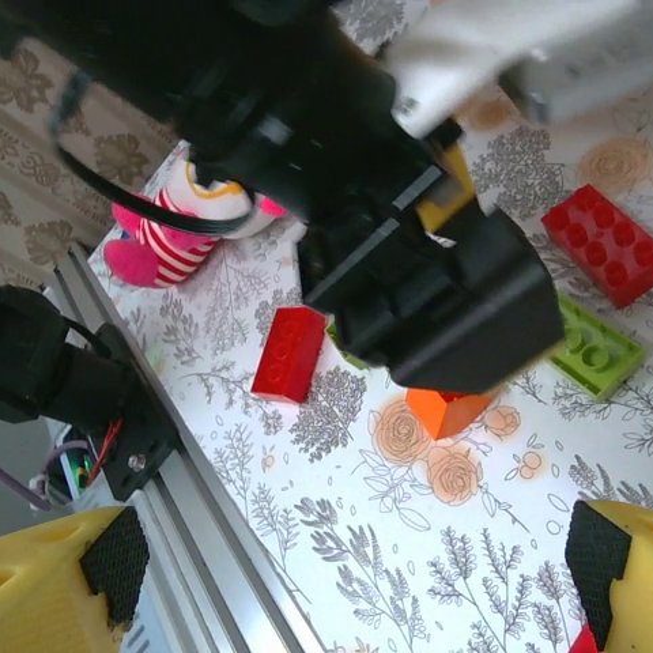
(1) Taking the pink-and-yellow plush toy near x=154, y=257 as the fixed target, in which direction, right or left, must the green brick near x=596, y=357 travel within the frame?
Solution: left
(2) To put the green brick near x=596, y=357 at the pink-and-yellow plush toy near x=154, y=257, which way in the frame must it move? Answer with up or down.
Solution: up
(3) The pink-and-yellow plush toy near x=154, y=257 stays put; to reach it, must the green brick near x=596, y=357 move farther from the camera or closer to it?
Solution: farther
